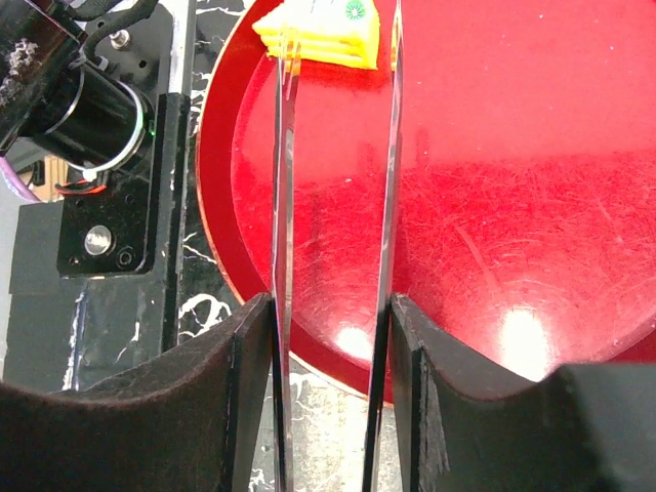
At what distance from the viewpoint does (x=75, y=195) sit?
31.2cm

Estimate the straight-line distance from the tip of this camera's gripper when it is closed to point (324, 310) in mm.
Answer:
101

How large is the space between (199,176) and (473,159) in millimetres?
156

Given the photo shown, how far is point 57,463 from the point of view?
0.045m

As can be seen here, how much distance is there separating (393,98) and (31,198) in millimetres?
268

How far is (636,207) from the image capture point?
8.44 inches

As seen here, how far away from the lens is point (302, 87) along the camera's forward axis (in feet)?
0.930

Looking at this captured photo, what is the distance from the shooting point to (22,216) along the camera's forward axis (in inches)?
12.98

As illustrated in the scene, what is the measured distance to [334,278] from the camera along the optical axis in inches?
9.90

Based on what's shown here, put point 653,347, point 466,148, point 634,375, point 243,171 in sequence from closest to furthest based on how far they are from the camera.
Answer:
1. point 634,375
2. point 653,347
3. point 466,148
4. point 243,171

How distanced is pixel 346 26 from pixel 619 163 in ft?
0.530

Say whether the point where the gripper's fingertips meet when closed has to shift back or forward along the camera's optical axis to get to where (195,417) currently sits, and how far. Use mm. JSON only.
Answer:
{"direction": "back", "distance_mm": 76}

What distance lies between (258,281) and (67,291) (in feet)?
0.466

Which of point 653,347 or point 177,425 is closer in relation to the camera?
point 177,425

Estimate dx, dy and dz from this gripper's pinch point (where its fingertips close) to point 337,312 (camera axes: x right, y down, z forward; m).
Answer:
(0.005, 0.018, 0.097)

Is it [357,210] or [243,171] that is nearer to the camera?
[357,210]

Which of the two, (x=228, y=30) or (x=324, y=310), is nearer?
(x=324, y=310)

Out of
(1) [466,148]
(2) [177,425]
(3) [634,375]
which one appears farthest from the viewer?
(1) [466,148]

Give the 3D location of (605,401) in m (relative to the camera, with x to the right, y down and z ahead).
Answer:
(0.020, 0.011, 0.031)

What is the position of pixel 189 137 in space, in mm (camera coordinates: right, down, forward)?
(-94, -74, 309)

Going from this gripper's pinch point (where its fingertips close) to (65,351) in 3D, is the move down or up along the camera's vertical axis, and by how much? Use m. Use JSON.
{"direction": "down", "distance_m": 0.049}

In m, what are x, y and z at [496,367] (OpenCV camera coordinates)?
(0.032, 0.023, 0.082)

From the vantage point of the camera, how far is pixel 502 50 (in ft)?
0.825

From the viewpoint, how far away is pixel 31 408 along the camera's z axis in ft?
0.136

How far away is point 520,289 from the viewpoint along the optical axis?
0.729ft

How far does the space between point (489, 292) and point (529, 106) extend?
10.7 centimetres

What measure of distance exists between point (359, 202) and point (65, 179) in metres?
0.215
